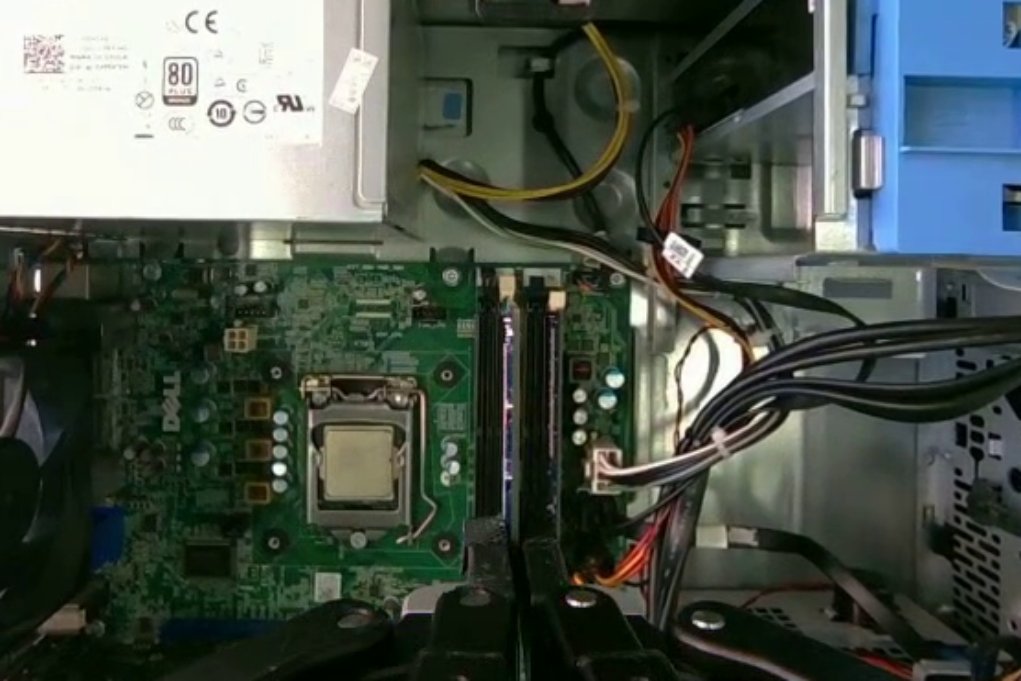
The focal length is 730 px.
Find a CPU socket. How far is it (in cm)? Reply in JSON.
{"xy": [359, 470], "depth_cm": 31.3}
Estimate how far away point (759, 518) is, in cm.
33.5
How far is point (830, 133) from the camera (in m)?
0.171
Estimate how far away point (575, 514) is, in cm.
30.7
